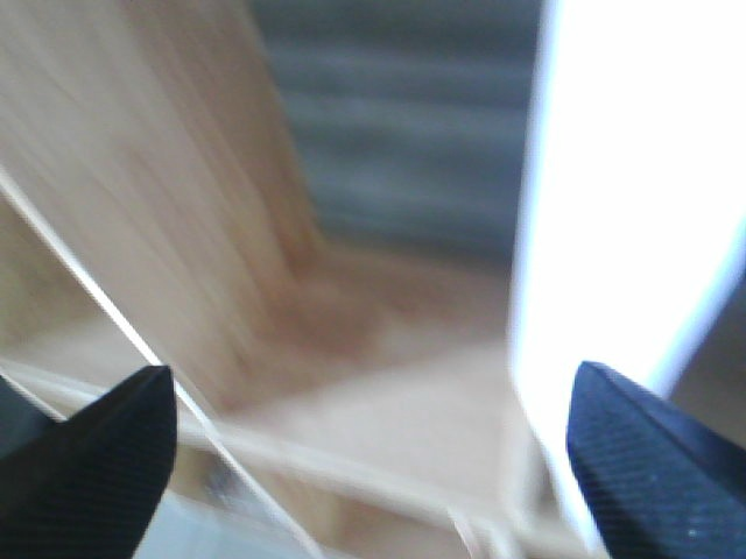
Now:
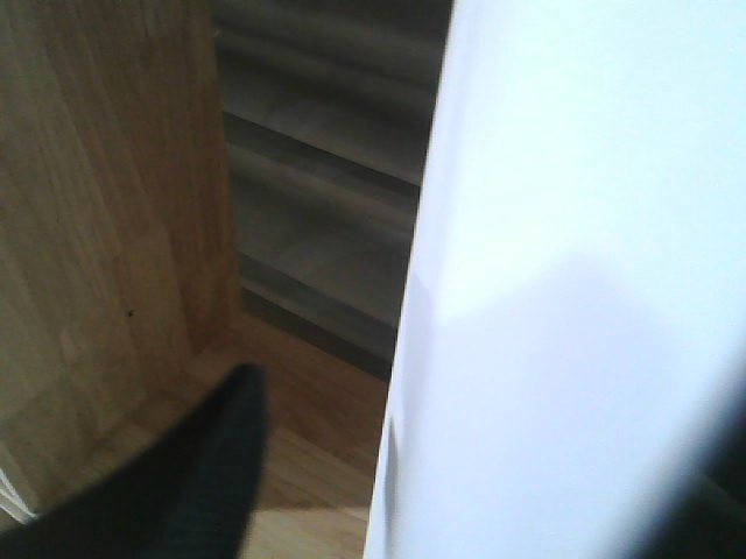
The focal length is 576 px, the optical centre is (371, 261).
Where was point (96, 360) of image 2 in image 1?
[225, 294]
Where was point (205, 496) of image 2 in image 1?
on the gripper
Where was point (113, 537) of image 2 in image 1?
on the gripper
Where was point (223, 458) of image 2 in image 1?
on the gripper
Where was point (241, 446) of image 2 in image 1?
on the gripper
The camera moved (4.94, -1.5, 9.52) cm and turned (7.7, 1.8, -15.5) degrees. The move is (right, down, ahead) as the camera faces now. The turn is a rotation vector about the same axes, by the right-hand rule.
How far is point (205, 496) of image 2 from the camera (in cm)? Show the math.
Same point in image 1: it moves with the camera, so can't triangulate
Depth ~ 9.0 cm
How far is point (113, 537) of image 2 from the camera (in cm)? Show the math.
Same point in image 1: it moves with the camera, so can't triangulate
Depth ~ 6.2 cm
